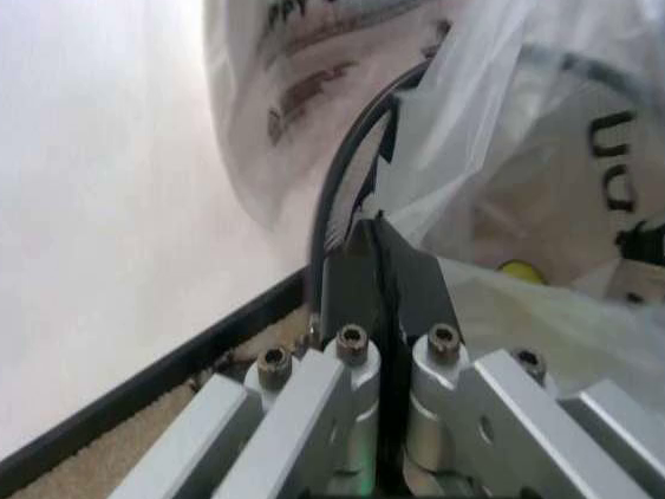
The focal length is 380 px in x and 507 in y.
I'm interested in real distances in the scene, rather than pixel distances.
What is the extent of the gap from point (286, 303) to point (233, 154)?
0.848 feet

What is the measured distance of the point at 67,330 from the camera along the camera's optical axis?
415mm

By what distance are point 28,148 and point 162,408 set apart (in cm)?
31.0

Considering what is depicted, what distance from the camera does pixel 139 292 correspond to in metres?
0.43

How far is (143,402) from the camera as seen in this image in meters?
0.52

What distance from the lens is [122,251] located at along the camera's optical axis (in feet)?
1.29

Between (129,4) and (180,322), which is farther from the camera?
(180,322)

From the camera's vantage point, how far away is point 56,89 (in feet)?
0.98

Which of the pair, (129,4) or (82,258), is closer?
(129,4)

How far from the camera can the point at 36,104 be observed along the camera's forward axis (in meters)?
0.30

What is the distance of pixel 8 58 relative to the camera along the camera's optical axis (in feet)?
0.91

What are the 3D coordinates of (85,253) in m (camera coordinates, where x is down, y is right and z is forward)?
(0.003, -0.241, 0.378)

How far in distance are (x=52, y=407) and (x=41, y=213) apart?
0.22 metres

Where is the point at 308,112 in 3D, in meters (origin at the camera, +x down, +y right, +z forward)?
(-0.104, -0.024, 0.391)

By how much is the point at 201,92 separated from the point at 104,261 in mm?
167

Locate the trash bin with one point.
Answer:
(343, 193)

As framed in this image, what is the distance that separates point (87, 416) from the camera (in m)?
0.49

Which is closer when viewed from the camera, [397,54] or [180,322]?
[397,54]
